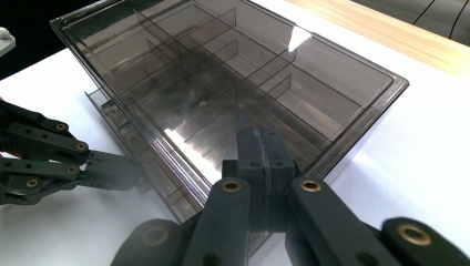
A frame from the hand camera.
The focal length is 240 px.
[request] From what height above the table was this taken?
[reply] Around 205 millimeters.
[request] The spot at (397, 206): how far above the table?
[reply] Around 0 millimeters.
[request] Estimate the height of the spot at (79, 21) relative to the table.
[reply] Around 101 millimeters.
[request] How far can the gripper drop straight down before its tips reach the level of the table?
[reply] Around 107 millimeters.
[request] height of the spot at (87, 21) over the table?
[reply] Around 99 millimeters.
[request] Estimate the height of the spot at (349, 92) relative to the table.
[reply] Around 74 millimeters.
